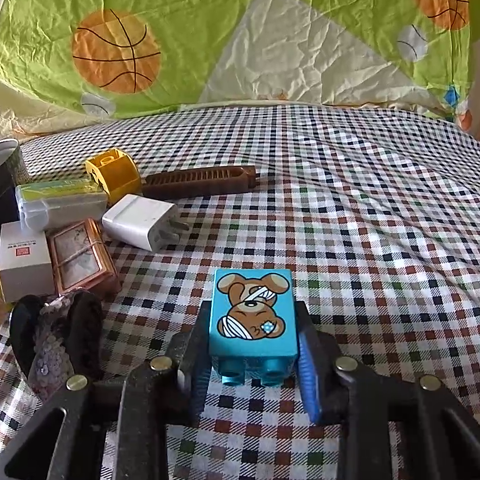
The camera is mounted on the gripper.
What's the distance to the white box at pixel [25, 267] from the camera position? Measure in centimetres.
13.7 cm
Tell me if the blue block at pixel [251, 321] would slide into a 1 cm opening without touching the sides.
no
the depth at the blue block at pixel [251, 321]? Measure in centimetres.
9.9 cm
